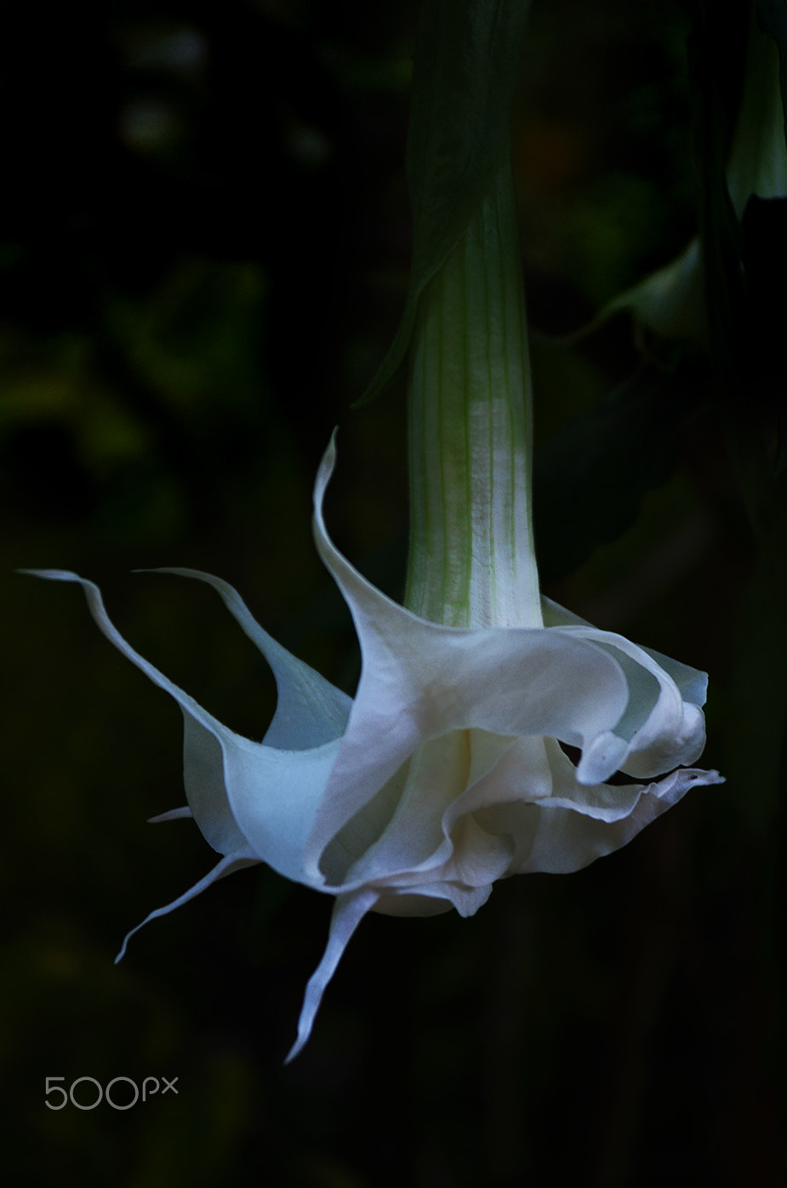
The drooping bloom at <447, 665> is roughly 0.163 meters across.
Measured across, the pale green tube at <472, 432> comes to 0.033 meters.
